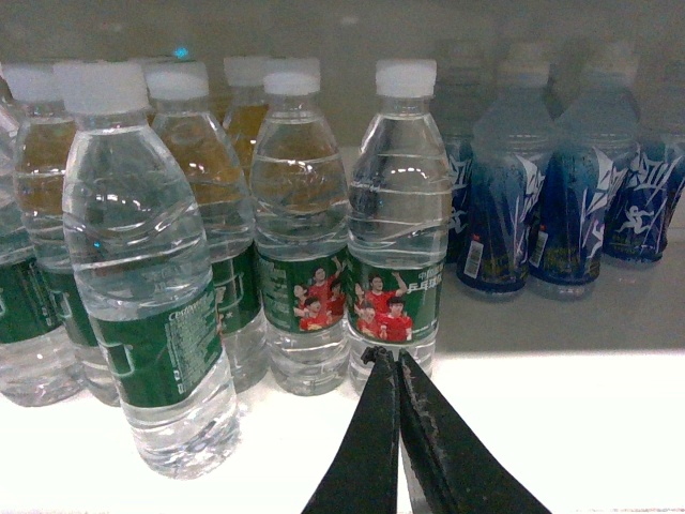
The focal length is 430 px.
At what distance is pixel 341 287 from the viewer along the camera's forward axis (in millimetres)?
285

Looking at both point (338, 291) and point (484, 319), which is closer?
point (338, 291)

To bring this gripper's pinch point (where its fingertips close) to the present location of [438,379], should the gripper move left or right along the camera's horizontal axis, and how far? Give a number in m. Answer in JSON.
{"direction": "right", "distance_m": 0.058}

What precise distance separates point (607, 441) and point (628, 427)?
2.3 cm

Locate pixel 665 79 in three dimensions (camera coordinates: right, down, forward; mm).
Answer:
(297, -179, 406)

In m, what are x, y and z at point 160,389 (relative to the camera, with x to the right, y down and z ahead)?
(-0.095, 0.061, 0.212)

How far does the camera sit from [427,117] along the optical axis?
0.235 metres

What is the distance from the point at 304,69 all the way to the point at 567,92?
0.264 metres

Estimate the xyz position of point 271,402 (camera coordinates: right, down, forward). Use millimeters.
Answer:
(-59, 99, 315)

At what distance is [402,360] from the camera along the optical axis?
0.095 meters

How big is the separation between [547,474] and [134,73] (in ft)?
1.008

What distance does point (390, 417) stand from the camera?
3.01 inches

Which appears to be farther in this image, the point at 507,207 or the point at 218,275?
the point at 507,207

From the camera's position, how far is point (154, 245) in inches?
7.40

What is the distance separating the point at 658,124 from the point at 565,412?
0.987ft

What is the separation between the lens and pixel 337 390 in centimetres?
32.5

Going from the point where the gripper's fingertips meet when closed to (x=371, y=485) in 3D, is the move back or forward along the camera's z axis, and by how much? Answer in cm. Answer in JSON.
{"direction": "back", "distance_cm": 3.9}

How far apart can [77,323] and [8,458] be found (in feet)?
0.330

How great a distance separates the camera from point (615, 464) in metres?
0.268

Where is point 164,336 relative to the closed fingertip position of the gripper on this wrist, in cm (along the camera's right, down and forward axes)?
(-9.8, 1.0, 10.1)

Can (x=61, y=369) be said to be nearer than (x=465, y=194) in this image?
Yes

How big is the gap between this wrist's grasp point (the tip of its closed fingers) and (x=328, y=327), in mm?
191

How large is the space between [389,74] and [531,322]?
10.81 inches

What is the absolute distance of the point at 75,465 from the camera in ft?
0.881

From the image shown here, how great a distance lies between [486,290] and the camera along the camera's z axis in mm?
420
